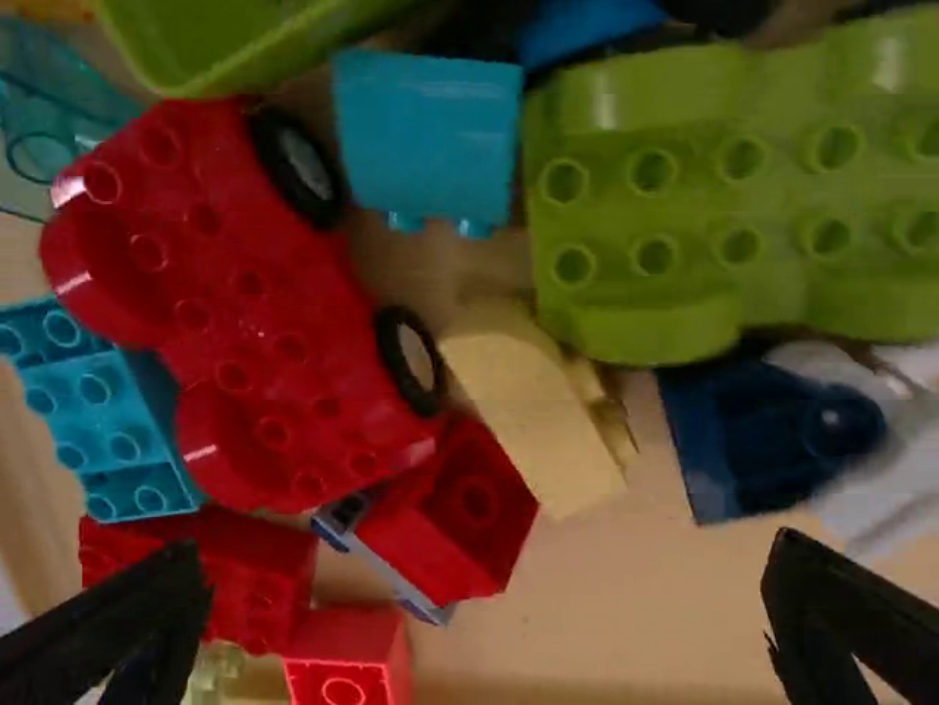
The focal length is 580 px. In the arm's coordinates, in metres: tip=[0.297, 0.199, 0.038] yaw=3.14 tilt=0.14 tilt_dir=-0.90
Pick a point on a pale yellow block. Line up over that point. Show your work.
Pale yellow block: pixel (531, 411)
Spot straight below the gripper: (496, 468)
Offset right in the image ≈ 0.007 m
Offset up in the image ≈ 0.014 m
Image right, in the arm's axes = (cos(yaw), sin(yaw)) = (cos(3.14), sin(3.14)) = (-1.000, 0.002)
Image up, in the arm's axes = (-sin(yaw), cos(yaw)) = (-0.002, -1.000)
Move = offset right × image right + offset up × image up = 0.007 × (-1.000, 0.002) + 0.014 × (-0.002, -1.000) = (-0.007, -0.014) m
Target = tip + move = (0.297, 0.199) + (-0.007, -0.014) = (0.290, 0.185) m
Length of the move = √((-0.007)² + (-0.014)²) = 0.016 m
Lined up before the move (within 0.02 m)? 0.016 < 0.02, so yes
